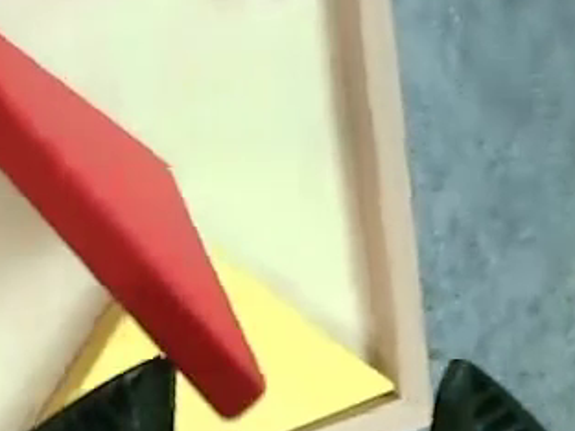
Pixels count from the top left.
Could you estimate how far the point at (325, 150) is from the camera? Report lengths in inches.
7.8 inches
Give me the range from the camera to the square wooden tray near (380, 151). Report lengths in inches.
8.0 inches
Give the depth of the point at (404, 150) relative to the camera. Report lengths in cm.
20.9 centimeters
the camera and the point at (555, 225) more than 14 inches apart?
no
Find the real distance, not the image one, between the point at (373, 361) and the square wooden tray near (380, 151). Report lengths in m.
0.053 meters
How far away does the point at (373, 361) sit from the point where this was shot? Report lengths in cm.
21.1 centimeters
